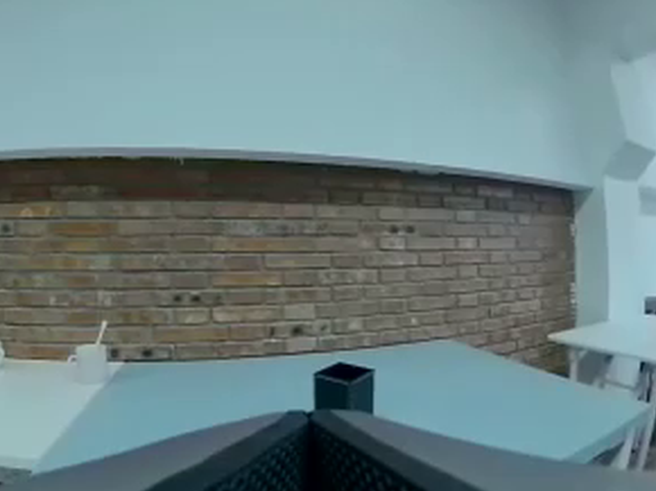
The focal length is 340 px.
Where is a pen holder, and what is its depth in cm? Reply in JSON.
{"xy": [344, 388], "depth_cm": 55.2}
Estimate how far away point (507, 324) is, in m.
1.28
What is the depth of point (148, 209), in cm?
100.5
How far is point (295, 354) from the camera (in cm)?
108.5
